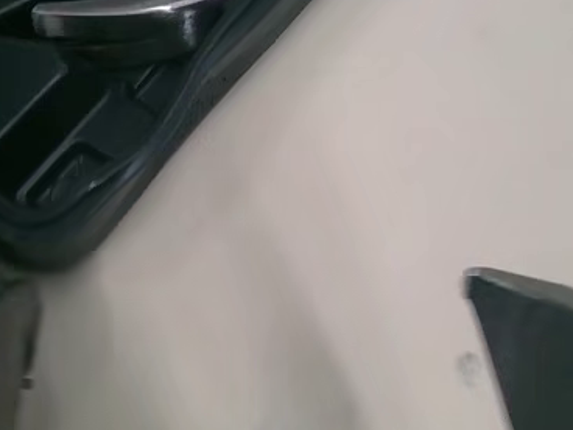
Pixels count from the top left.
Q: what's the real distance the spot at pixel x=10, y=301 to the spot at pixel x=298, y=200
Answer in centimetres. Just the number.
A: 11.1
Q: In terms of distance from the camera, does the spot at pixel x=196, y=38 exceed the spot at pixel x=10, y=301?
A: Yep.
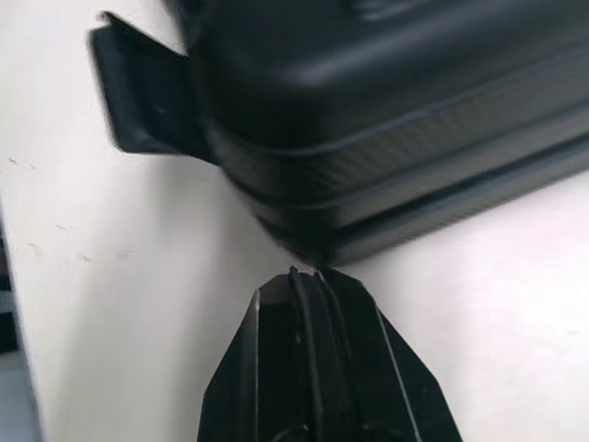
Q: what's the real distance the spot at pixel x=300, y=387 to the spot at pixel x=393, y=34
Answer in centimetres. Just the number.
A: 4.8
